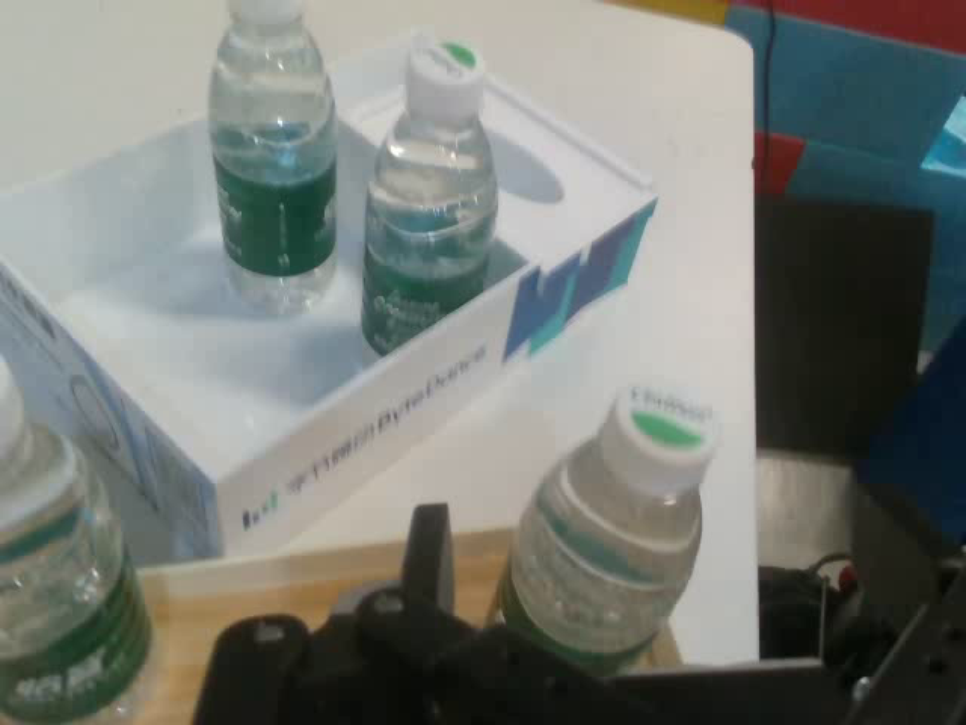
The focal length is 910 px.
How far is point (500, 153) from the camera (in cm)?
53.5
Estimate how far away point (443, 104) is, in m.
0.362
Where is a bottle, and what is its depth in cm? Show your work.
Location: (273, 121)
Opposite edges: (215, 157), (335, 157)
Apparent size = 335 − 215 = 120 px
Physical size ≈ 5.7 cm
Distance = focal length × physical size / apparent size = 910 × 5.7 / 120 = 43.2 cm
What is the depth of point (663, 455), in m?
0.268
